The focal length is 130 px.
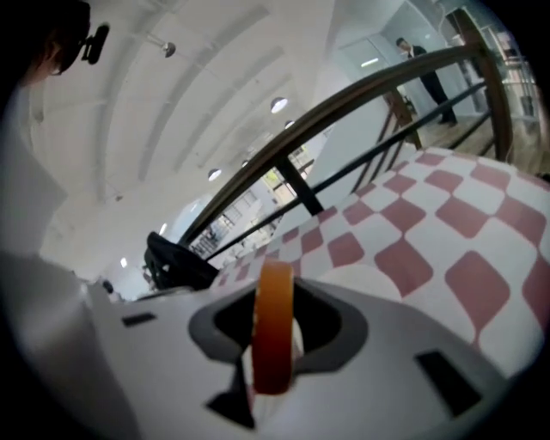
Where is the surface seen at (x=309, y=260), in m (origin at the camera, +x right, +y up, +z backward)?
(0.073, -0.098, -0.277)

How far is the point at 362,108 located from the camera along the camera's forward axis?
122.8 centimetres

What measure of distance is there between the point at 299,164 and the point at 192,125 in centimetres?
480.6

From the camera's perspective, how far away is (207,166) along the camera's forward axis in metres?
5.24

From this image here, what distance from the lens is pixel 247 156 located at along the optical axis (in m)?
6.12

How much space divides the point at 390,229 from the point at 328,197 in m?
1.74

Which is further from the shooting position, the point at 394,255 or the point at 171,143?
the point at 171,143

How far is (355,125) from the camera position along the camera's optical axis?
1352 millimetres

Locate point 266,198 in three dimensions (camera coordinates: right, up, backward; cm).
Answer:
(-57.9, 100.3, -701.3)

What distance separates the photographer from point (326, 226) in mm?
332

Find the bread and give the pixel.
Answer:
[276,331]

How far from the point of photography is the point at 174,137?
109.44 inches

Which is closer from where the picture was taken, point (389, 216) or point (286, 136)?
point (389, 216)

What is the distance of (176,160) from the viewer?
367.8 centimetres

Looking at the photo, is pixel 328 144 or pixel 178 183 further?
pixel 178 183

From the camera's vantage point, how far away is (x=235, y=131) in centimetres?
449.1

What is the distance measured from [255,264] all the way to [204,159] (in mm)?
5845

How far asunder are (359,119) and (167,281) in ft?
7.98
